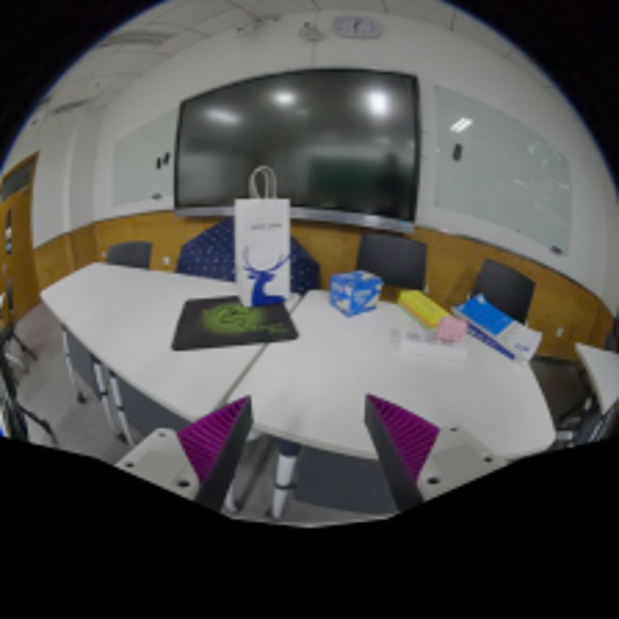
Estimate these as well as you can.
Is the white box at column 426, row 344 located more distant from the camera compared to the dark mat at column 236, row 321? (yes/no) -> No.
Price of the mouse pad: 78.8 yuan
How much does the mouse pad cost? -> The mouse pad costs 78.8 yuan.
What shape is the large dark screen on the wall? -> The large dark screen is rectangular, though the lens makes its edges look curved.
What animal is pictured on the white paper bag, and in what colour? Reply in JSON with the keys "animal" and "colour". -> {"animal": "deer", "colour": "blue"}
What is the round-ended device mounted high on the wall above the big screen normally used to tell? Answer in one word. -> Time
